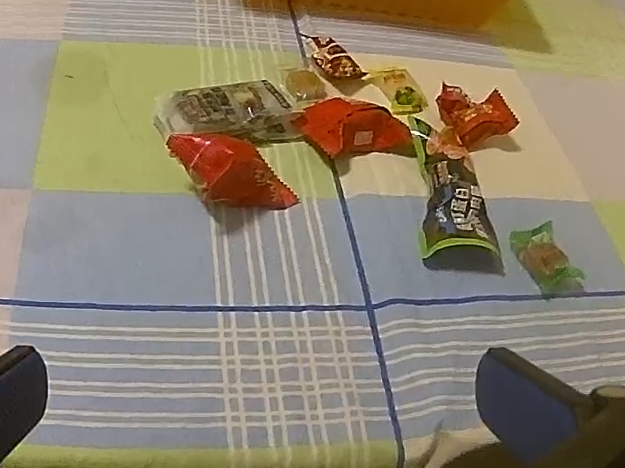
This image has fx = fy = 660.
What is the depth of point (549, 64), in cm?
51.7
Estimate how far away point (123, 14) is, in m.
0.480
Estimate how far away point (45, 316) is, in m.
0.295
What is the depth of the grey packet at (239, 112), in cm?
40.0
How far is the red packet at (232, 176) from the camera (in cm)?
35.8
